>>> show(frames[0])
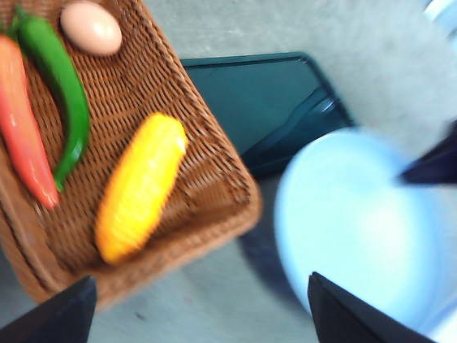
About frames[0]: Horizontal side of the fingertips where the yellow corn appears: left
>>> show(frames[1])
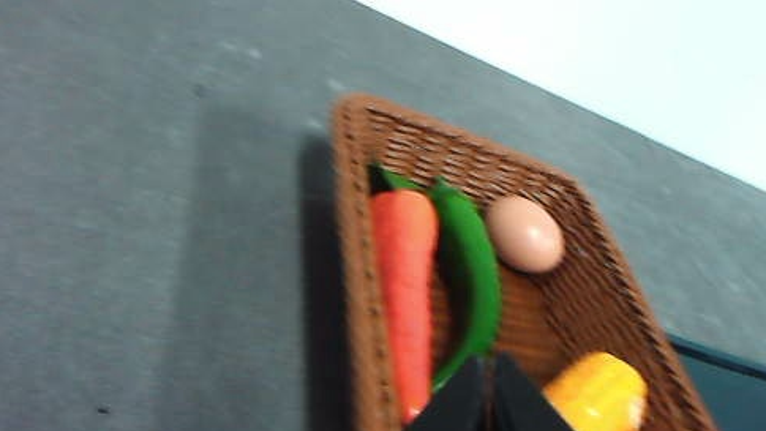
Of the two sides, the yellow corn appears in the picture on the right.
